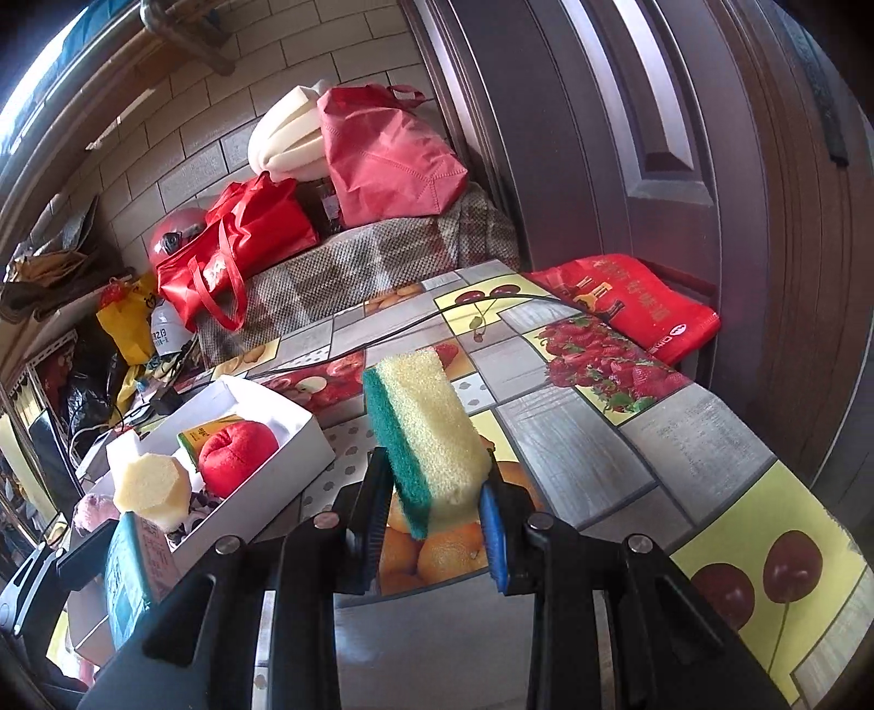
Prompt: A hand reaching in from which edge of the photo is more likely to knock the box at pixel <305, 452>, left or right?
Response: left

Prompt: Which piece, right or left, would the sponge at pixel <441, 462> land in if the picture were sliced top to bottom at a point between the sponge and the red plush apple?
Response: right

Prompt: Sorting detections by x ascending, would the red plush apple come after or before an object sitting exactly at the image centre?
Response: before

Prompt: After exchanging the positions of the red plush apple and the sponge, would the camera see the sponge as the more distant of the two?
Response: yes

